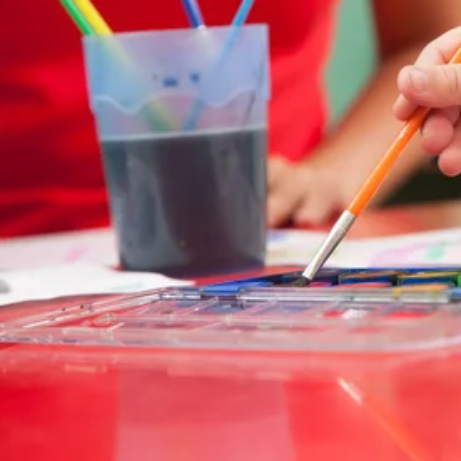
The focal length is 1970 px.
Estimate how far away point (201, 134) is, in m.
0.849
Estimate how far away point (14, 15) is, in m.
1.133
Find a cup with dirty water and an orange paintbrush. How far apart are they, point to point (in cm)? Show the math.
Cup with dirty water: pixel (184, 146), depth ≈ 84.7 cm
Orange paintbrush: pixel (410, 131), depth ≈ 79.1 cm
Gap across the image ≈ 10.0 cm
Depth gap = 84.7 − 79.1 = 5.6 cm
Straight-line distance = √(gap across the image² + depth gap²) = √(10.0² + 5.6²) = 11.5 cm
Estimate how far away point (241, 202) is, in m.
0.860
